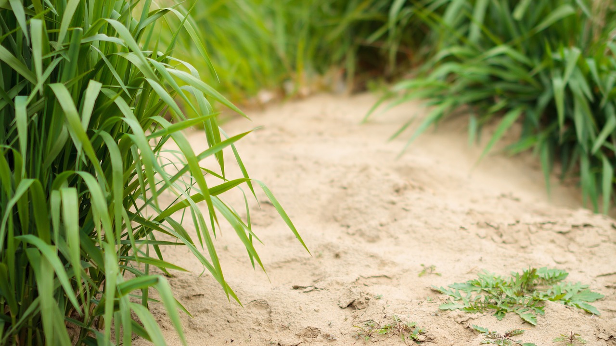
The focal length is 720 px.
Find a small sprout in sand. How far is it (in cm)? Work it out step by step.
Pixel: (518, 293)
Endpoints: (433, 288), (602, 295)
Apparent size = √((602 - 433)² + (295 - 288)²) = 169 px
Real size ≈ 18.0 cm
Depth = focal length × real size / apparent size = 720 × 18.0 / 169 = 76.7 cm
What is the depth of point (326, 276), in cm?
81.6
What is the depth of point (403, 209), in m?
0.97
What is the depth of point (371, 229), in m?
0.93
